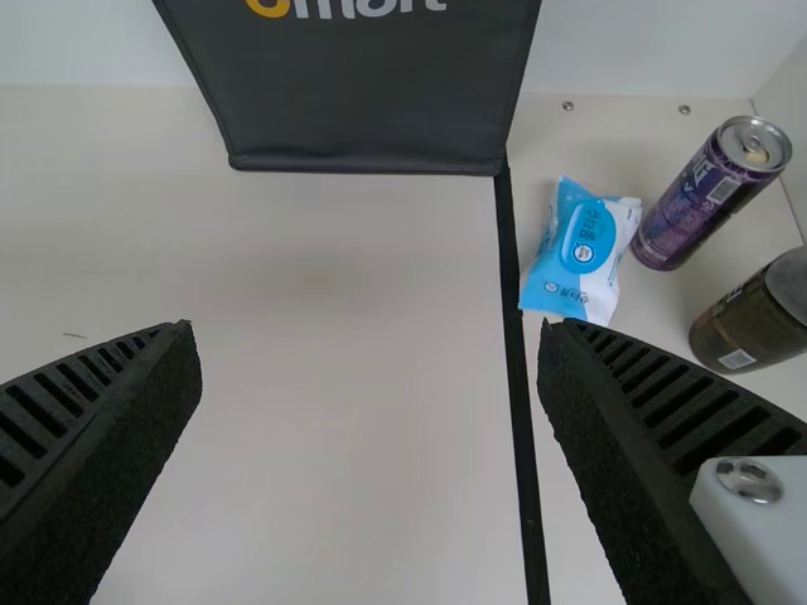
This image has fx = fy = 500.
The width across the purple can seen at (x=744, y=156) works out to 2.1 in.
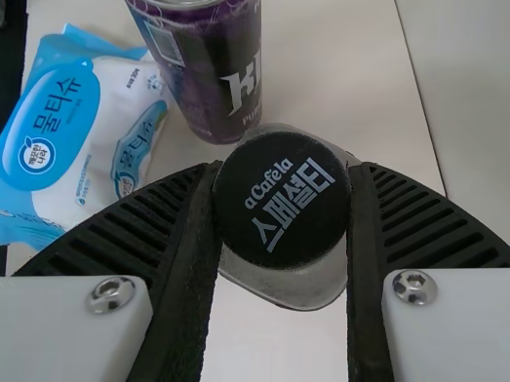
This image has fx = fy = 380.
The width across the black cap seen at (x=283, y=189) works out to 1.4 in.
